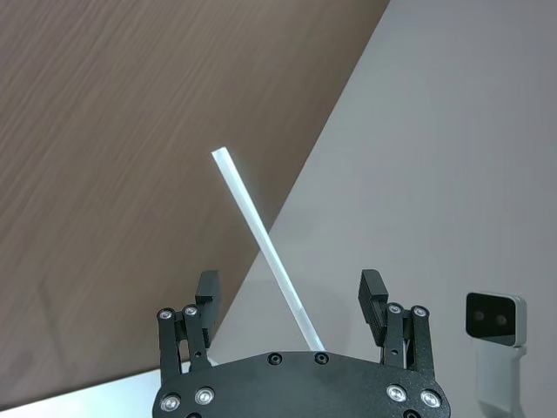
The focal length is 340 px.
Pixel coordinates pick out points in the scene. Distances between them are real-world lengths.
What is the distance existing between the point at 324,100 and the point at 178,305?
19.58 inches

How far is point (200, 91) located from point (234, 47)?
7.3 centimetres

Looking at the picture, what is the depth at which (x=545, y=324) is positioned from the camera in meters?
0.48

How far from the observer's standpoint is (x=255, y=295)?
0.75m

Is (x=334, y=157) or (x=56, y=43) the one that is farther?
(x=334, y=157)

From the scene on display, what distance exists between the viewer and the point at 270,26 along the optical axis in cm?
46.4

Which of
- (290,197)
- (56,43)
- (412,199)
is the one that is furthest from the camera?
(290,197)

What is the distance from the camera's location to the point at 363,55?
2.351 ft

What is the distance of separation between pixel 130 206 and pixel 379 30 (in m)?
0.61

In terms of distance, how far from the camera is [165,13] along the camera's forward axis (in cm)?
32.1

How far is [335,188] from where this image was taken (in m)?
0.70

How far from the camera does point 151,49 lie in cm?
32.5

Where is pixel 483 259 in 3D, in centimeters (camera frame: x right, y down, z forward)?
(32.1, 7.7, 53.1)

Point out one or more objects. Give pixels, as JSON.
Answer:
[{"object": "straw", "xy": [265, 245]}]

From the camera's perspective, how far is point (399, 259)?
60.4cm

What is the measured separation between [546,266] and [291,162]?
46.7 centimetres

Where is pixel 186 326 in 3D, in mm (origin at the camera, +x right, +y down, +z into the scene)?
(-41, 52, 154)

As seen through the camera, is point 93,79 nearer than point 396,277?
Yes
